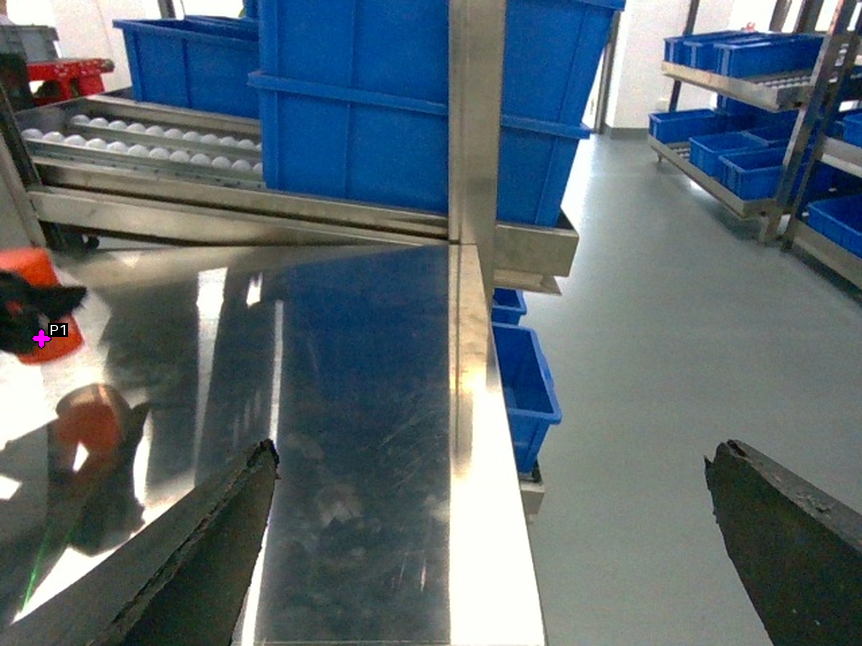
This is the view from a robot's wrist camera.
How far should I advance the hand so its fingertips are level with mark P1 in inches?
10.3 inches ahead.
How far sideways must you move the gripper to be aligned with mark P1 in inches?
Close to 12.2 inches left.
